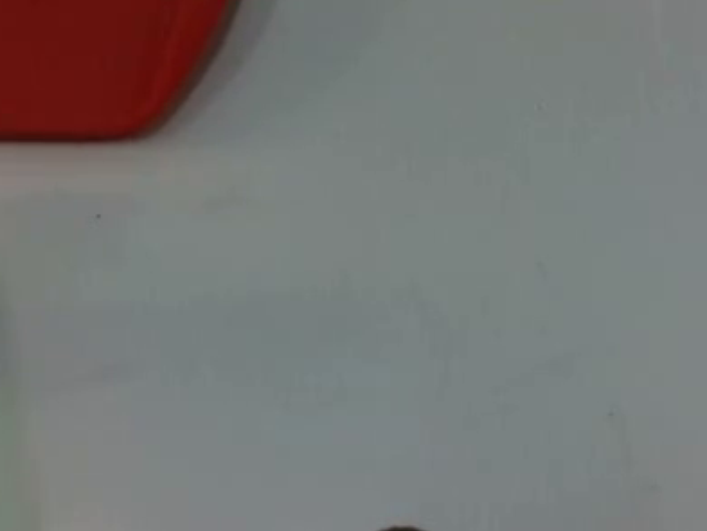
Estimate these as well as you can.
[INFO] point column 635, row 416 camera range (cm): 44.9
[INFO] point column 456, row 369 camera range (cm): 47.5
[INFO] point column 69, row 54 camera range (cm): 64.7
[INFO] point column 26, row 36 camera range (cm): 66.2
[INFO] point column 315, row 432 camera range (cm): 46.2
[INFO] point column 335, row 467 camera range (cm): 45.0
